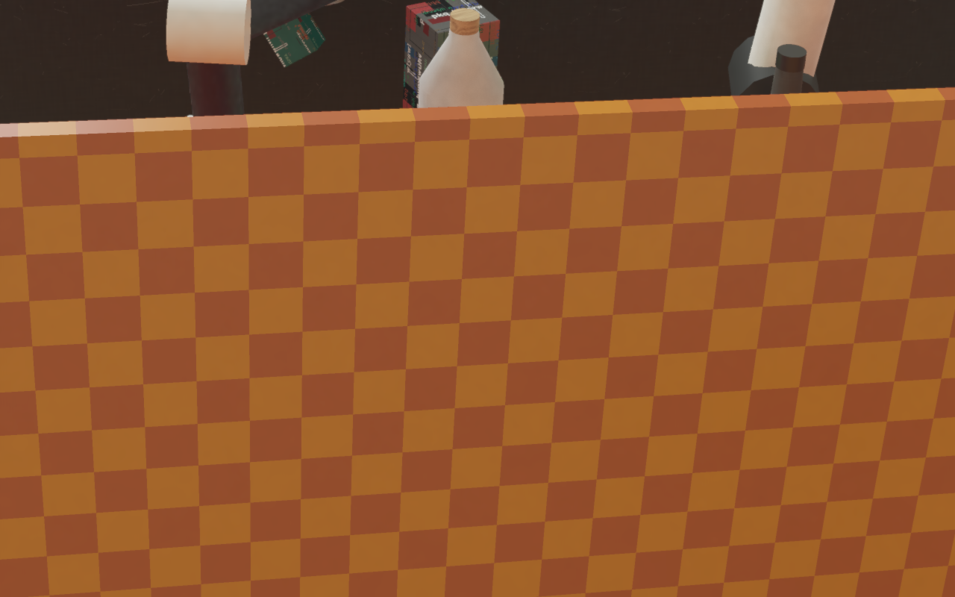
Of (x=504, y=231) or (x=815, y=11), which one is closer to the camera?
(x=504, y=231)

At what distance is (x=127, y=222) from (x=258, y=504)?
0.975 ft

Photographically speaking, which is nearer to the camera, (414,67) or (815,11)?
(815,11)

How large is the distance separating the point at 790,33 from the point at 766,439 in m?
0.602

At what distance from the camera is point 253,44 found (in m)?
2.833

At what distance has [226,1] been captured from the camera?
210.9 centimetres

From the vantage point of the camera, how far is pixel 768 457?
6.481ft

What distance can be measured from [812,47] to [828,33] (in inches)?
21.97

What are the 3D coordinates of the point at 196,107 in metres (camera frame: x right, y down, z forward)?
(-0.272, -0.185, 2.216)

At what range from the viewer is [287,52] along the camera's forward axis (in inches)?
107.76

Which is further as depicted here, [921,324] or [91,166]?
[921,324]

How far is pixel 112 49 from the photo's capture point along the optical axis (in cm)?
280.5

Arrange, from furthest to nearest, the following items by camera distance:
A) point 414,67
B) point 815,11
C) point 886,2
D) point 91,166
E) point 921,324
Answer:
1. point 886,2
2. point 414,67
3. point 815,11
4. point 921,324
5. point 91,166

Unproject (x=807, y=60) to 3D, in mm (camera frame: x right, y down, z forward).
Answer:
(350, -253, 2430)

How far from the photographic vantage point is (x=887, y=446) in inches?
78.41

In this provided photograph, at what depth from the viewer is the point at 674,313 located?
1.874 m

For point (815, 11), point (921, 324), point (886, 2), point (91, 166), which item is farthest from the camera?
point (886, 2)

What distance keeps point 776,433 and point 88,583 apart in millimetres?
597

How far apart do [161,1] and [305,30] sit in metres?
0.194

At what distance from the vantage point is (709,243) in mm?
1842

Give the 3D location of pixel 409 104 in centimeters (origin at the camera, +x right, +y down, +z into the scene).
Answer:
(-7.8, -22.1, 260.0)

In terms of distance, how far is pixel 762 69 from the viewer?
2436 mm
